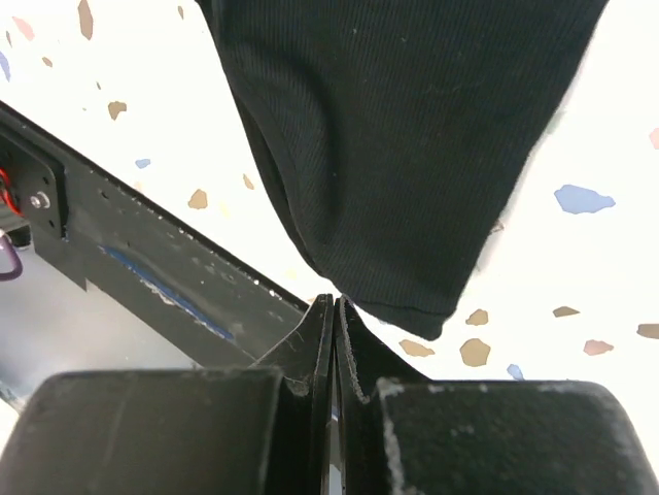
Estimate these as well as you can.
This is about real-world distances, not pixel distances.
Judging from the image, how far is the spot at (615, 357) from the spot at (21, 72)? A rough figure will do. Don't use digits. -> Thirty-eight centimetres
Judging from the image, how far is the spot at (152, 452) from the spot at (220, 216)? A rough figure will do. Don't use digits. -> Twenty-two centimetres
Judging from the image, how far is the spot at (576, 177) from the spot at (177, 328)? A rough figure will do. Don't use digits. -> Twenty-eight centimetres
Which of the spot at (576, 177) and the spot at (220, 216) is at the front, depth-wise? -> The spot at (576, 177)
